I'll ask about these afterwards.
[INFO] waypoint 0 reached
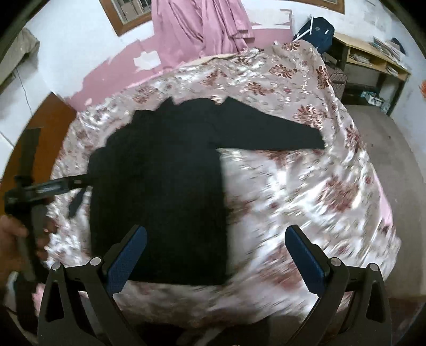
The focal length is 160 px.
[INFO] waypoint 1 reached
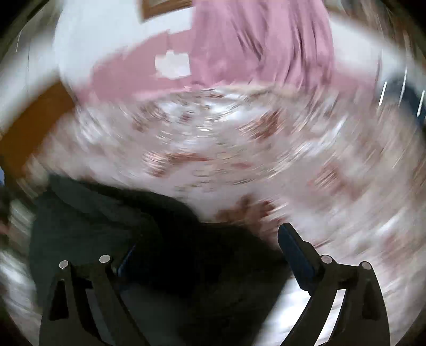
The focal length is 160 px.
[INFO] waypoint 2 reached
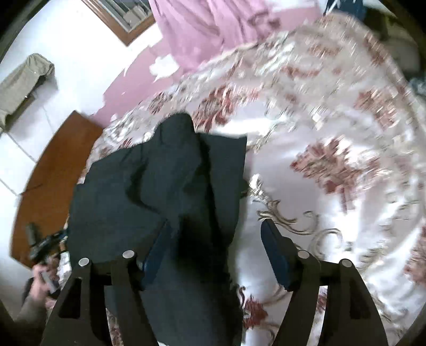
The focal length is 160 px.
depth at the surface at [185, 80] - 70 cm
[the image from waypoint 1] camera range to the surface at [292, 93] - 57 cm
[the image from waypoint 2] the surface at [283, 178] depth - 19 cm
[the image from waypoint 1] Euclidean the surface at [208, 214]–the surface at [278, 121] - 38 cm
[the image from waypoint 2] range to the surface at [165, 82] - 101 cm
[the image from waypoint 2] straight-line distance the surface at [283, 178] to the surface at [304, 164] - 4 cm
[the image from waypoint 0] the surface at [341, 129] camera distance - 46 cm
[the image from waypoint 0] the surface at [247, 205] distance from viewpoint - 43 cm
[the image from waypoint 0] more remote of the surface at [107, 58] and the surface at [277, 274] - the surface at [107, 58]
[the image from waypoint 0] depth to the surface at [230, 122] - 54 cm
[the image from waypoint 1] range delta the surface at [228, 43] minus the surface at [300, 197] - 28 cm
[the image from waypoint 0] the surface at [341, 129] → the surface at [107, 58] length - 157 cm
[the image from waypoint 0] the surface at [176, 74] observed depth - 80 cm
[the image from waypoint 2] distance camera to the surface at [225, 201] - 14 cm
